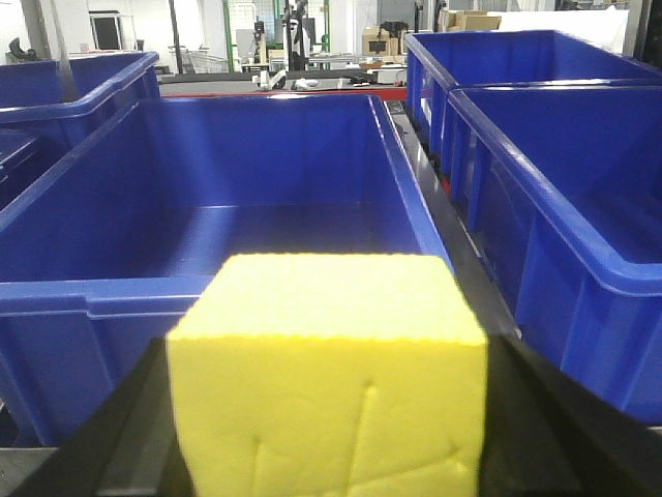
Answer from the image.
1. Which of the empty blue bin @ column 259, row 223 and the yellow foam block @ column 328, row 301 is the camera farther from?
The empty blue bin
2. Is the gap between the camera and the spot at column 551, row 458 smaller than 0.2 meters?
Yes
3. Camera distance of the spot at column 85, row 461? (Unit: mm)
About 80 millimeters
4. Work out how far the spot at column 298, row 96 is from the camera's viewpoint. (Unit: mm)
About 750 millimeters
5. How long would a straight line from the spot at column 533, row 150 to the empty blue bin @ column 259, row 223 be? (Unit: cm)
About 42.9 centimeters
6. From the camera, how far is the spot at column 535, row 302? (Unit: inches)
About 19.2 inches
